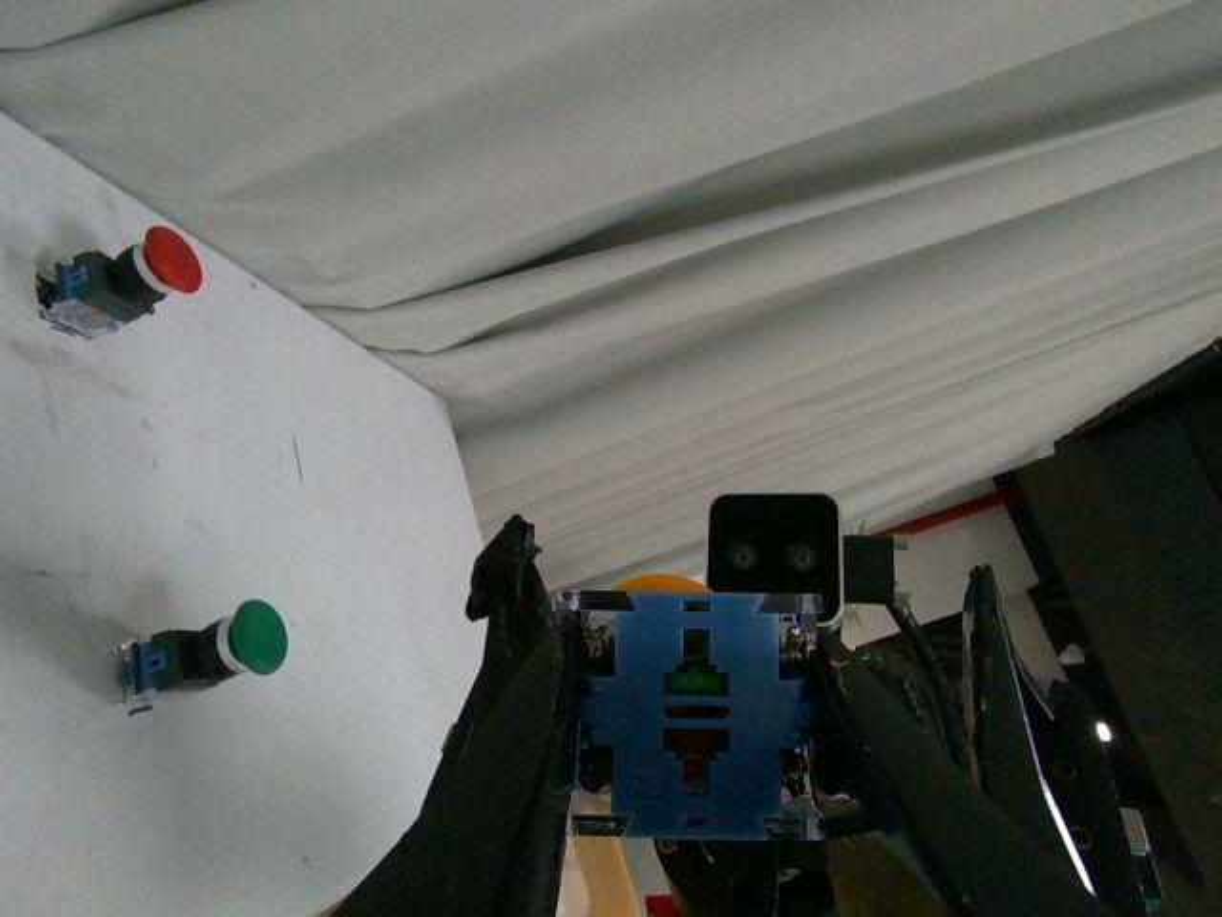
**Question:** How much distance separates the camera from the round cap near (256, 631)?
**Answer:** 14.9in

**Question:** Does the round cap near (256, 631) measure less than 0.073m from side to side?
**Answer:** yep

